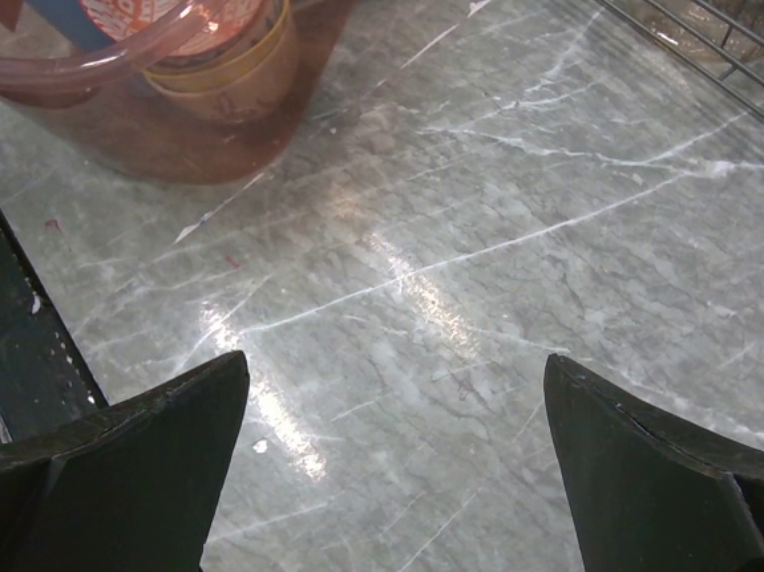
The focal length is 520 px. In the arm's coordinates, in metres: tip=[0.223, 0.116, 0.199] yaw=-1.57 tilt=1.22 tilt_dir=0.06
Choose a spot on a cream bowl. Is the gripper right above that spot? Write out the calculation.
Cream bowl: at (234, 85)
Spot straight below the gripper: (450, 435)
Offset right in the picture ≈ -0.137 m
Offset up in the picture ≈ 0.226 m
Picture right, in the arm's axes = (cos(yaw), sin(yaw)) = (cos(-1.57), sin(-1.57)) = (0.001, -1.000)
Picture up, in the arm's axes = (-sin(yaw), cos(yaw)) = (1.000, 0.001)
Move = offset right × picture right + offset up × picture up = -0.137 × (0.001, -1.000) + 0.226 × (1.000, 0.001) = (0.226, 0.137) m
New position = tip + move = (0.223, 0.116) + (0.226, 0.137) = (0.449, 0.253) m
Length of the move = √(0.226² + 0.137²) = 0.264 m
Lined up (within 0.02 m)? 0.264 ≥ 0.02, so no
